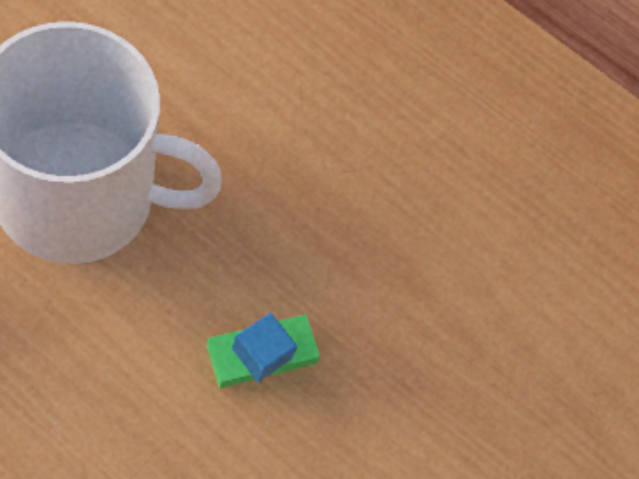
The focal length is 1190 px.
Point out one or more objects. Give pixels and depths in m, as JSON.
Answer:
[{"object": "block", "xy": [264, 347], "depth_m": 0.602}, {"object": "mug", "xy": [76, 129], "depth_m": 0.670}]

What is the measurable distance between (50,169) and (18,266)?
59mm

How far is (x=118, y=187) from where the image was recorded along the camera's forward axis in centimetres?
57.8

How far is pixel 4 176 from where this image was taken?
569 mm

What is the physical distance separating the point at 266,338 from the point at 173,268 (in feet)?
0.256

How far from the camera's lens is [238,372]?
618 mm

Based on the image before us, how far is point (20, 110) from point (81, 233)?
0.082 meters

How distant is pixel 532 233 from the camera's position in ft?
2.280

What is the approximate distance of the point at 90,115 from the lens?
66.3 centimetres

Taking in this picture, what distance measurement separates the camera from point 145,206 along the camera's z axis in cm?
63.7

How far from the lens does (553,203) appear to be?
0.705 m

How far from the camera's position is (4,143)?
64.3 centimetres

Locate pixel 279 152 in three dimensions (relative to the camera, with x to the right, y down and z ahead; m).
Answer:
(-0.023, -0.050, 0.690)

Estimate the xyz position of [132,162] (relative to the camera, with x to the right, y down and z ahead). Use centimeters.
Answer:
(-8.9, -3.7, 56.7)
